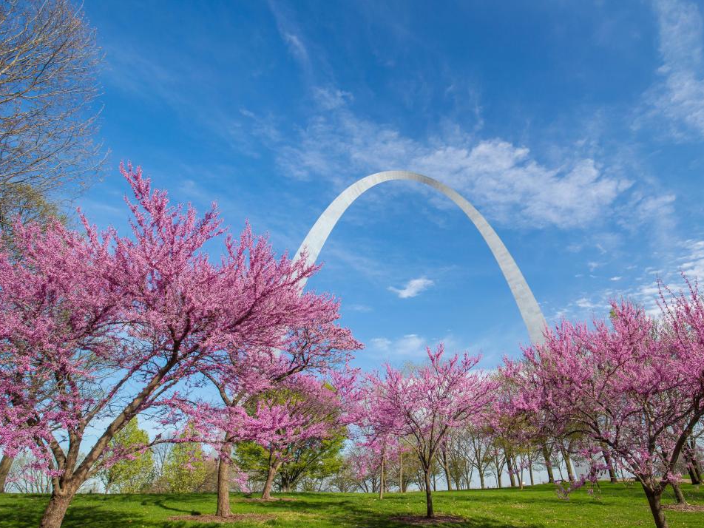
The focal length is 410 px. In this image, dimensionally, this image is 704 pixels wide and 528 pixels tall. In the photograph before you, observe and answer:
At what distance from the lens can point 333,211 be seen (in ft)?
117

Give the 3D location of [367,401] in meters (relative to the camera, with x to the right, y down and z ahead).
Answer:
(0.80, 6.87, 20.29)

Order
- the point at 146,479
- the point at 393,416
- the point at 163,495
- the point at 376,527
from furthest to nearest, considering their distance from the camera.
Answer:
the point at 146,479 > the point at 163,495 > the point at 393,416 > the point at 376,527

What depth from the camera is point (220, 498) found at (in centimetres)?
1317

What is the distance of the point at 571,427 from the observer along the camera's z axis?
37.5 feet

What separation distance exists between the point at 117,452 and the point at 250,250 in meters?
4.49

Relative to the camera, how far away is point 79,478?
7.41 m

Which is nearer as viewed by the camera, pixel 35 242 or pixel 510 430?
pixel 35 242

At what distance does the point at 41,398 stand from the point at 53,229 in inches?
177

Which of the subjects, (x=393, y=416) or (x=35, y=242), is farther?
(x=393, y=416)

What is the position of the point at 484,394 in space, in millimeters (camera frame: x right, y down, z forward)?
(4952, 4903, 15170)

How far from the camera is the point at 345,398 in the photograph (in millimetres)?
19403

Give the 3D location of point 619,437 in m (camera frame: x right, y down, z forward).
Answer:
(6.48, 4.21, 9.74)

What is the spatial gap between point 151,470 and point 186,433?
1499 inches

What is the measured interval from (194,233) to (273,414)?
4011 mm

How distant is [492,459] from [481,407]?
91.9 feet

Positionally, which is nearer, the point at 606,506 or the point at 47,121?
the point at 47,121

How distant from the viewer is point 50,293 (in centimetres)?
843

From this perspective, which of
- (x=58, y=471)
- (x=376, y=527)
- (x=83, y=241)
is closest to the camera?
(x=58, y=471)

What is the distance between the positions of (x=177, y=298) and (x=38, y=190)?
683 centimetres

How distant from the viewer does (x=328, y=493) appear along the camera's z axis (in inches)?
871

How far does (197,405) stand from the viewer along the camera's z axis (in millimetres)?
8077

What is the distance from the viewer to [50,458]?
7277mm
